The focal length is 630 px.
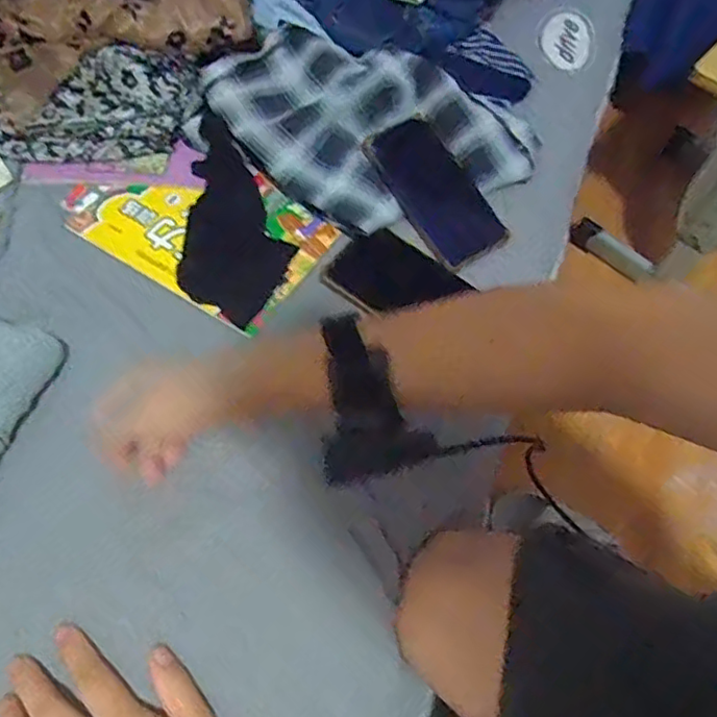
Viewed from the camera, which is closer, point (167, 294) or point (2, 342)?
point (2, 342)

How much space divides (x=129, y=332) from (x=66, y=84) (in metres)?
0.255

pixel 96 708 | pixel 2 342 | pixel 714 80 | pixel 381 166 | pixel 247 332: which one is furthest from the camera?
pixel 714 80

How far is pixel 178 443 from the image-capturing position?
46.1 centimetres

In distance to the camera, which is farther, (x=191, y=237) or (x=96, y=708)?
(x=191, y=237)

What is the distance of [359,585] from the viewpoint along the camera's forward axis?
460 millimetres

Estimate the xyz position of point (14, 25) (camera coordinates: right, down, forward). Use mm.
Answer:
(-303, -293, 557)

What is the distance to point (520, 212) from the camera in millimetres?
623

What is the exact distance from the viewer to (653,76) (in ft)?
3.850

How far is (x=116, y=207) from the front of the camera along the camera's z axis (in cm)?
59.2

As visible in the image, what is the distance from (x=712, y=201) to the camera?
0.880 m

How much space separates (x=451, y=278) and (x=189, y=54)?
0.347 metres

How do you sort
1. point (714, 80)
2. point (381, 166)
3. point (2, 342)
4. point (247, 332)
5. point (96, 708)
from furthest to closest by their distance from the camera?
1. point (714, 80)
2. point (381, 166)
3. point (247, 332)
4. point (2, 342)
5. point (96, 708)

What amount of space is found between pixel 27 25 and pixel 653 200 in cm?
105.7

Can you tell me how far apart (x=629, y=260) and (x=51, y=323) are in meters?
0.891

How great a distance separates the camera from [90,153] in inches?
23.81

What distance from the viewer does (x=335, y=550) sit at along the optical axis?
0.465 meters

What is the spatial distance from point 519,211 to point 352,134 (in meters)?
0.178

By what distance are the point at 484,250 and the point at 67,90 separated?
1.361 ft

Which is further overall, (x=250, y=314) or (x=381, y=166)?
(x=381, y=166)

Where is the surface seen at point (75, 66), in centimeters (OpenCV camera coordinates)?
(-26.3, -27.2, 59.0)

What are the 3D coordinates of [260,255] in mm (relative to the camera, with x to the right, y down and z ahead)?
(-89, -93, 572)

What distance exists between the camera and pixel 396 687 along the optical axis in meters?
0.437
